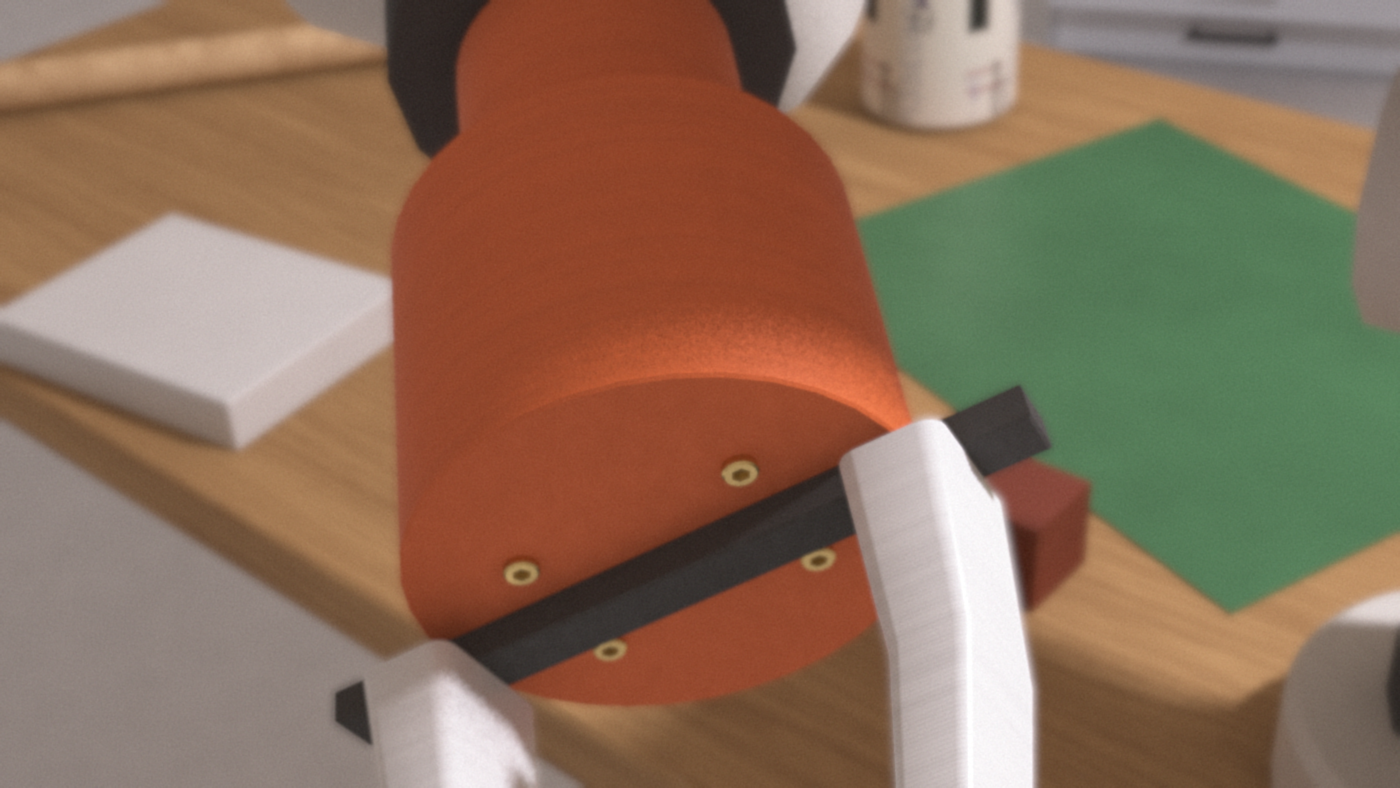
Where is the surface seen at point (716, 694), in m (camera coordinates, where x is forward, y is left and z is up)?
(0.277, -0.003, -0.046)

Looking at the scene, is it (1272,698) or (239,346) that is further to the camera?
(239,346)

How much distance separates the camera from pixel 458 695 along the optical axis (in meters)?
0.24

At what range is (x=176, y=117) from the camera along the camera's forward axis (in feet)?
3.12

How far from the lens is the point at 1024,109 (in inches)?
35.67

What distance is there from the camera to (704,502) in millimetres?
242

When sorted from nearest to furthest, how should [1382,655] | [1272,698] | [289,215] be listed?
[1382,655] < [1272,698] < [289,215]

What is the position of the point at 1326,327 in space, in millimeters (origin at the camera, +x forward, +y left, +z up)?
(717, -248, 26)

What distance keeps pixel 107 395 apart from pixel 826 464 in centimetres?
53.9

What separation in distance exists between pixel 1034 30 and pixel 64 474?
5.314 ft

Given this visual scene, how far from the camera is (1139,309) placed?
736 millimetres

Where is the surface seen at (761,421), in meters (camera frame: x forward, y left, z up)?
(0.232, -0.008, -0.004)

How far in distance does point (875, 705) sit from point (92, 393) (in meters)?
0.35

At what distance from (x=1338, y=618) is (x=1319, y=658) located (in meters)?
0.02

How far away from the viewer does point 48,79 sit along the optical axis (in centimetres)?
95.6

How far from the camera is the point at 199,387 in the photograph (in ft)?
2.24

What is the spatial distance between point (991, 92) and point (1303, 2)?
5.818 feet

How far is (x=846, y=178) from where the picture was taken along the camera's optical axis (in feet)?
2.79

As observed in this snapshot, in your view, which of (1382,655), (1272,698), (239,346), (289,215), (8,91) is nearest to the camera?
(1382,655)

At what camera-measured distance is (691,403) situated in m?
0.23

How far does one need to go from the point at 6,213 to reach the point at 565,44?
2.152ft

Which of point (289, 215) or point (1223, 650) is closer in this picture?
point (1223, 650)

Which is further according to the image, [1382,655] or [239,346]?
[239,346]
